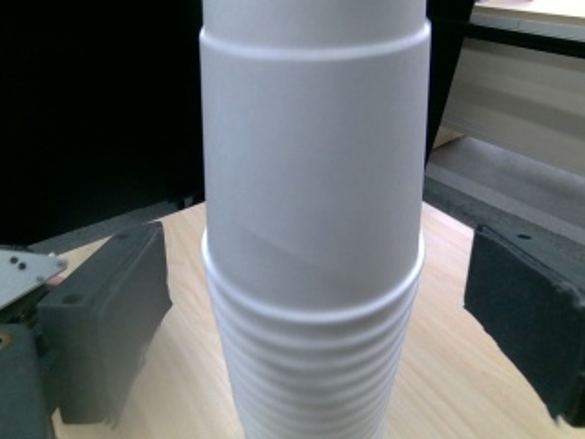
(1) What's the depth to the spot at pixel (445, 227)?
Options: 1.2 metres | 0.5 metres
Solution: 0.5 metres
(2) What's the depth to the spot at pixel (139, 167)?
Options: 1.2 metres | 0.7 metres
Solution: 1.2 metres
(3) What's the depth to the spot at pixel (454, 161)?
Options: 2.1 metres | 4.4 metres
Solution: 2.1 metres
